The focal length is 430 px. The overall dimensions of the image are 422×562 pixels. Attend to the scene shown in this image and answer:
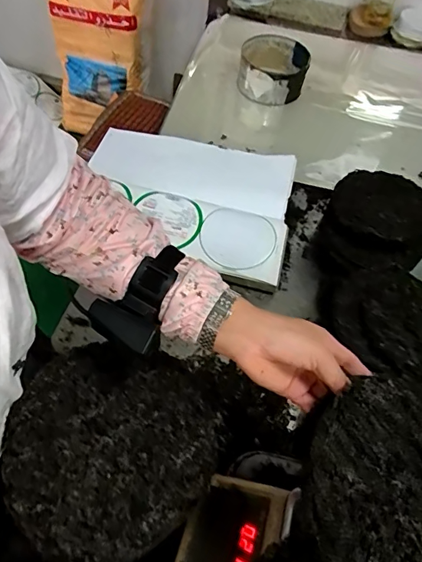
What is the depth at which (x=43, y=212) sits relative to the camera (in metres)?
0.351

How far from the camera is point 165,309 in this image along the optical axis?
0.400 m

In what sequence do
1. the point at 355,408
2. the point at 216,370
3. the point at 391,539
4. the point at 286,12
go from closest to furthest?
1. the point at 391,539
2. the point at 355,408
3. the point at 216,370
4. the point at 286,12

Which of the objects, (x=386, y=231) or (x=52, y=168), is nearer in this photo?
(x=52, y=168)

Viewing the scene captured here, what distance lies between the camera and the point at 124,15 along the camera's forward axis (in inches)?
57.70

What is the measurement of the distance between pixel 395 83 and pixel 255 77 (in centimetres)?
52.4

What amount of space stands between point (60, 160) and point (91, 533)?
0.320 m

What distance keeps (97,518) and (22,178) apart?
0.978 ft

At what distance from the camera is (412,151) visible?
3.574 ft

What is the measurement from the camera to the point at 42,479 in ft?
1.290

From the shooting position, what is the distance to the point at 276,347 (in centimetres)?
39.5

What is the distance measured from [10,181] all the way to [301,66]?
1.046m

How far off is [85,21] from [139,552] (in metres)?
1.683

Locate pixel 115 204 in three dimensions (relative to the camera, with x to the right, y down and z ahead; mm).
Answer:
(-90, -72, 405)

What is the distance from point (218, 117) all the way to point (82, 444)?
150.1 cm

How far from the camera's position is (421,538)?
12.34 inches

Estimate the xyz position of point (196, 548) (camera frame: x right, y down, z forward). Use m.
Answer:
(-0.017, 0.290, 0.480)

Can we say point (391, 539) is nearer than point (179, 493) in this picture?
Yes

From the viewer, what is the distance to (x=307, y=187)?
105.7 centimetres

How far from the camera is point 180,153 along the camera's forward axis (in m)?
1.079

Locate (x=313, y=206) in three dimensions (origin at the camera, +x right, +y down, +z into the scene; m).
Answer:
(0.242, -0.177, 1.031)

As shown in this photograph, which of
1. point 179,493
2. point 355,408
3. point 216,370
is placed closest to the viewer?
point 355,408

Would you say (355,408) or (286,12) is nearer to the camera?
(355,408)
